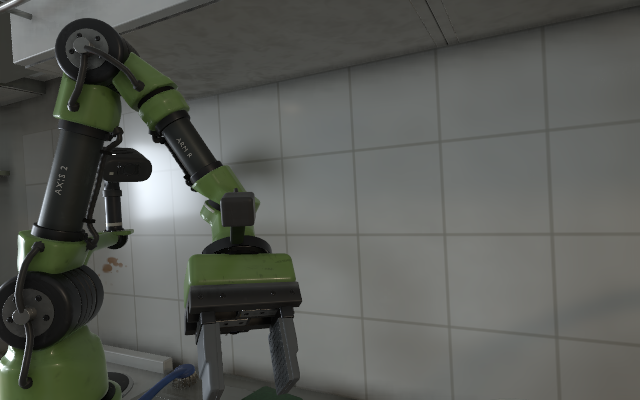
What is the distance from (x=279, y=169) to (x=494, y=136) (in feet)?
1.273

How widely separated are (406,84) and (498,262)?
0.320m

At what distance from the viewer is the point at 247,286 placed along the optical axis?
34.0 centimetres

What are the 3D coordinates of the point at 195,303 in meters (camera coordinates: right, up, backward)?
(-0.099, -0.083, -0.315)

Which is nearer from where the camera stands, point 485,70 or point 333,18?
point 333,18

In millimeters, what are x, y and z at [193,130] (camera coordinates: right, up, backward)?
(-133, 73, -415)

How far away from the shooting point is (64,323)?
0.378 meters

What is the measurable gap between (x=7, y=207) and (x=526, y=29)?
1453 mm

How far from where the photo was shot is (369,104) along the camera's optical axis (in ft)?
2.252

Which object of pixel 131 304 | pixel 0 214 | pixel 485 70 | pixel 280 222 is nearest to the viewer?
pixel 485 70

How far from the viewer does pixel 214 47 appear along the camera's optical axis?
1.904 ft

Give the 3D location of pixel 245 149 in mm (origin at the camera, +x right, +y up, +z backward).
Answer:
(-153, 104, -809)

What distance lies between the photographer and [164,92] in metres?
0.400

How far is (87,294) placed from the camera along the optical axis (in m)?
0.412

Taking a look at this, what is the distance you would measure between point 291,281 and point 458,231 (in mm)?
365

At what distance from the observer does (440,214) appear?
63.9 centimetres

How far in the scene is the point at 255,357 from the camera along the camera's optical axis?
81.7cm

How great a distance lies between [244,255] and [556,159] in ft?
1.537

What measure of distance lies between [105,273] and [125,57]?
798mm

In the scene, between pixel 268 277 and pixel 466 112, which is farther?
pixel 466 112

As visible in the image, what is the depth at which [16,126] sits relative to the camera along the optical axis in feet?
3.889

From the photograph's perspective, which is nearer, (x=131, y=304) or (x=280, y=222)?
(x=280, y=222)

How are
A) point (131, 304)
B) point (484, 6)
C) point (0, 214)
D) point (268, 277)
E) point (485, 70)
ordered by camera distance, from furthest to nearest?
point (0, 214), point (131, 304), point (485, 70), point (484, 6), point (268, 277)
